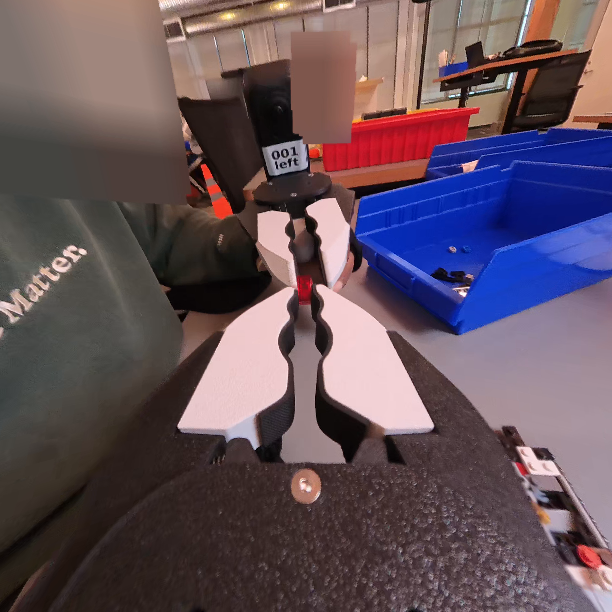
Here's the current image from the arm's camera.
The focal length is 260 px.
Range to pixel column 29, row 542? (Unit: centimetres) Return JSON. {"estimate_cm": 15.6}
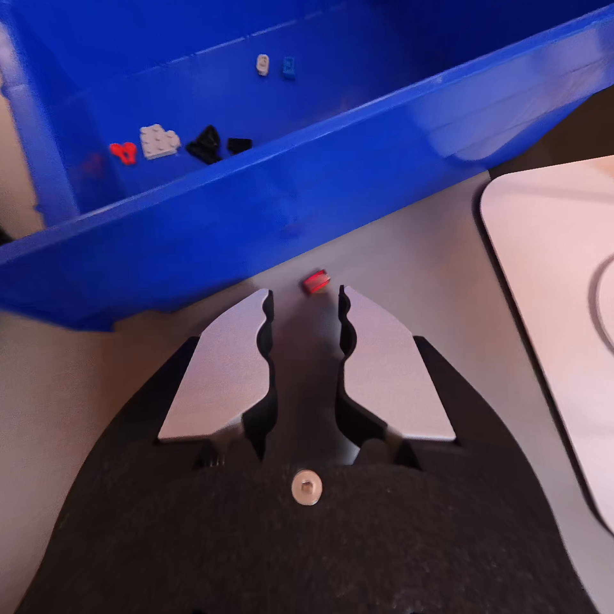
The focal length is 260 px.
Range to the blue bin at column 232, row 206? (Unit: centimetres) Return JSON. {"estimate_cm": 7.8}
